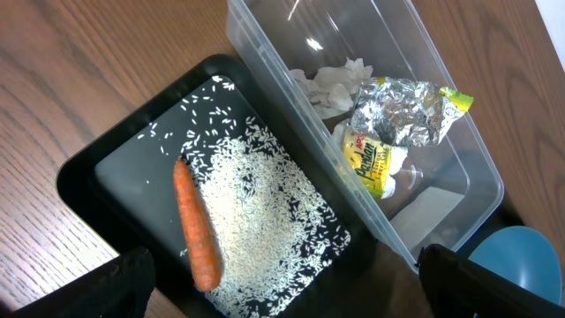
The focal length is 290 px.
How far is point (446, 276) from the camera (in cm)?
8.1
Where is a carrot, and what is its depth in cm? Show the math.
Position in the image: (197, 229)
Opposite edges: (184, 162), (210, 290)
Span in pixels = √((210 − 184)² + (290 − 162)²) = 131 px
True span ≈ 12.7 cm
Distance = focal length × true span ÷ span in pixels = 290 × 12.7 ÷ 131 = 28.1 cm
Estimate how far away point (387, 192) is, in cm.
32.2
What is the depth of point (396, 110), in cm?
27.5
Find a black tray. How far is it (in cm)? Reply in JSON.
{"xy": [128, 233], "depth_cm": 27.3}
